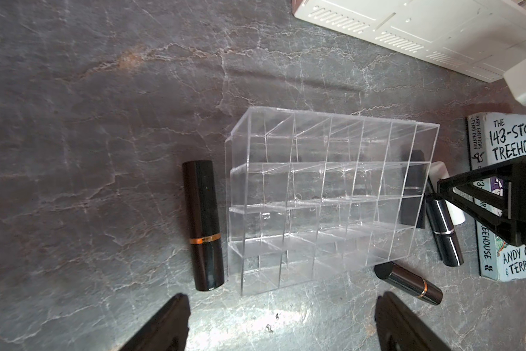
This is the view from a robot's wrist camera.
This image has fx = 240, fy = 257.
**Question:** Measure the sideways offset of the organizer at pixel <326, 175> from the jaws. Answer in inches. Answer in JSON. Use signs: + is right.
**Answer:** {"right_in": 1.6}

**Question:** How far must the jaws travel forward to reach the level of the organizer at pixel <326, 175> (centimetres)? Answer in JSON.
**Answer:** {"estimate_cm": 12.8}

